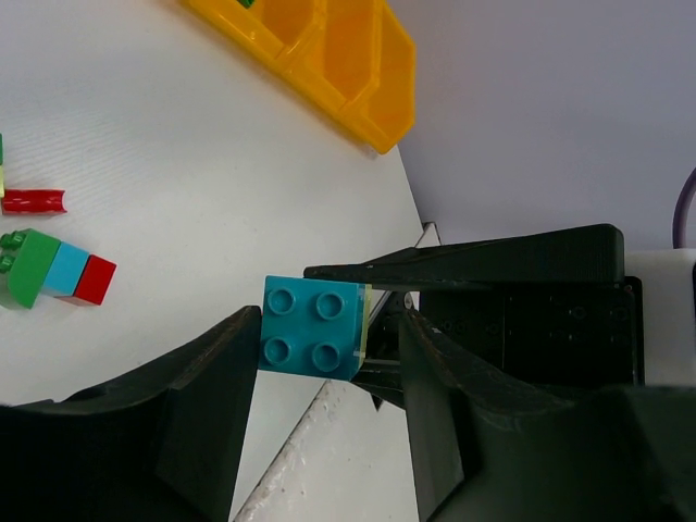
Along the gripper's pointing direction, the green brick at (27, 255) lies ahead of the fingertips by 0.09 m.
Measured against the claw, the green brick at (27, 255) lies left.
